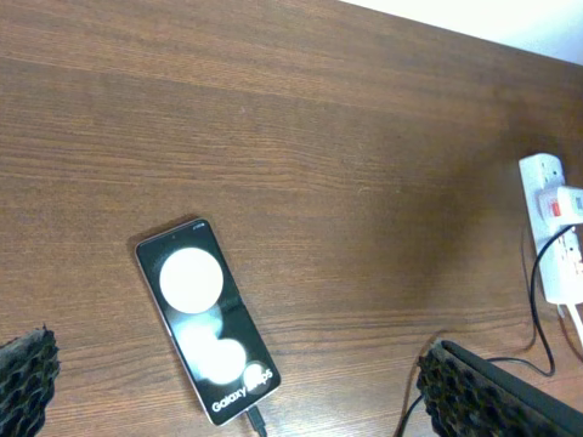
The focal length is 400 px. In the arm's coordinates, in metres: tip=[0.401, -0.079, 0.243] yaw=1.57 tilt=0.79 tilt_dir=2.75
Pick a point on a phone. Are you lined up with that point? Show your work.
Phone: at (210, 325)
Spot straight below the gripper: (133, 333)
Gap right in the picture ≈ 0.064 m
Gap up in the picture ≈ 0.007 m
Picture right, in the arm's axes = (cos(yaw), sin(yaw)) = (cos(1.57), sin(1.57)) = (0.001, 1.000)
Picture up, in the arm's axes = (-sin(yaw), cos(yaw)) = (-1.000, 0.001)
Move = gap right · picture right + gap up · picture up = 0.064 · (0.001, 1.000) + 0.007 · (-1.000, 0.001) = (-0.007, 0.064) m
New position = tip + move = (0.401, -0.079) + (-0.007, 0.064) = (0.394, -0.015) m
Length of the move = √((-0.007)² + 0.064²) = 0.064 m
Lined up (within 0.02 m)? 0.064 ≥ 0.02, so no
